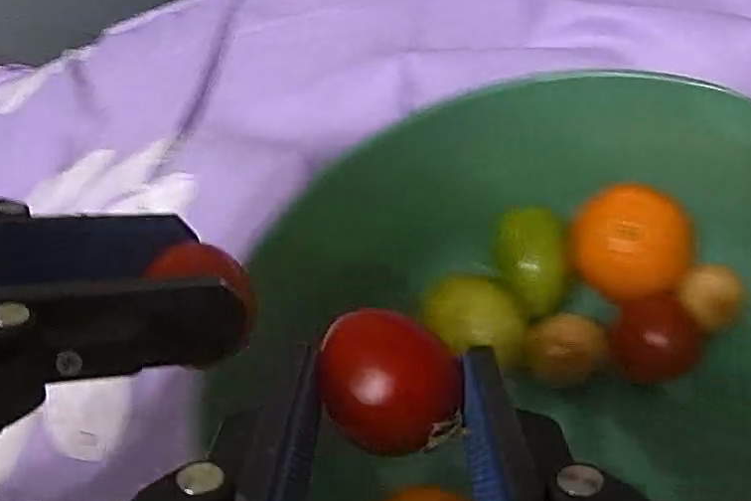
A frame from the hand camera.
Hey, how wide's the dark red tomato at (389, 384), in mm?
28
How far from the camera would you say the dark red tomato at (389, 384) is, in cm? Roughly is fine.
11
